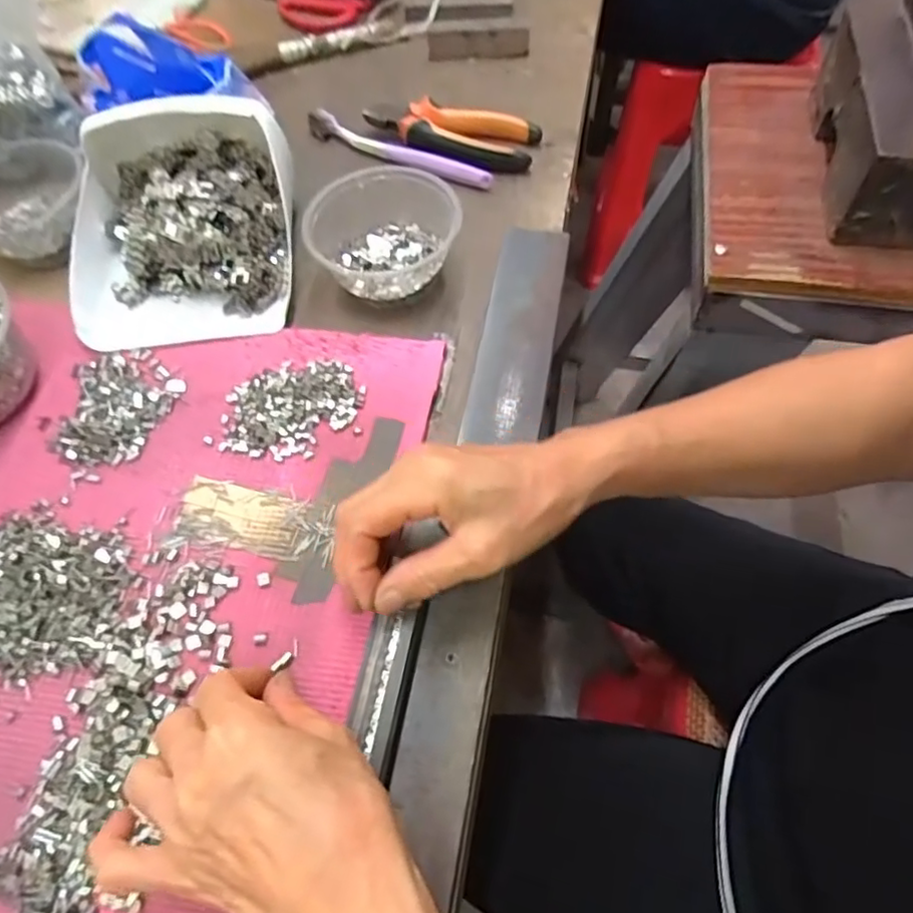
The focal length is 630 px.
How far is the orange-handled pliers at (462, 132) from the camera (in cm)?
53.2
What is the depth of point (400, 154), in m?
0.525
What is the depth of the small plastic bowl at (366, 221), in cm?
44.8
